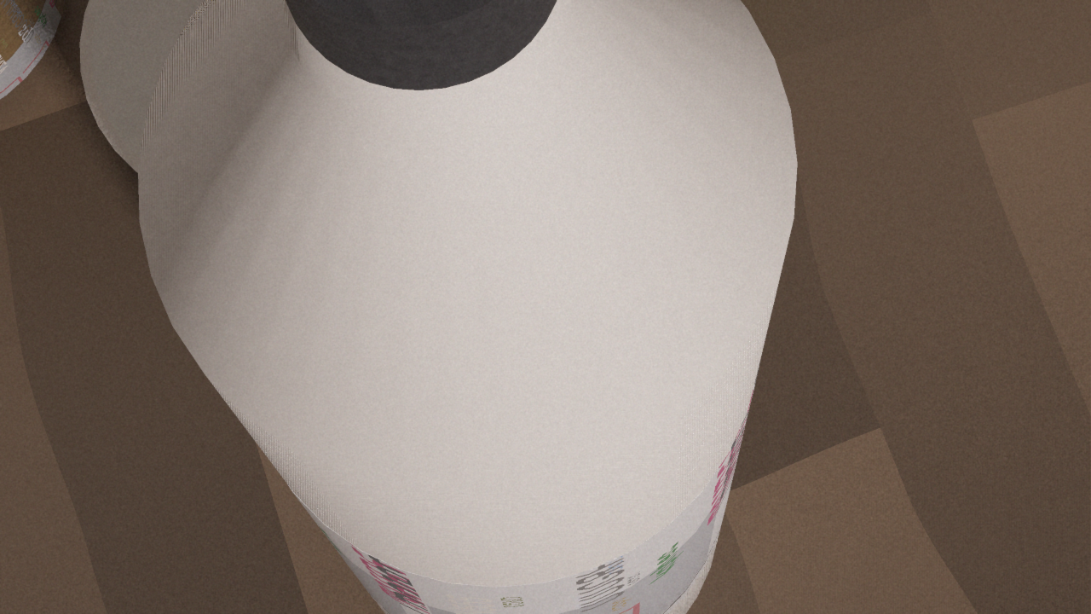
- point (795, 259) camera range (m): 0.52
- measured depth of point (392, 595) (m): 0.39
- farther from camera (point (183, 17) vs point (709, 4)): point (183, 17)
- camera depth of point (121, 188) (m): 0.53
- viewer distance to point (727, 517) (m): 0.50
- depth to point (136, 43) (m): 0.53
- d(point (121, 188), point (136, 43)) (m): 0.04
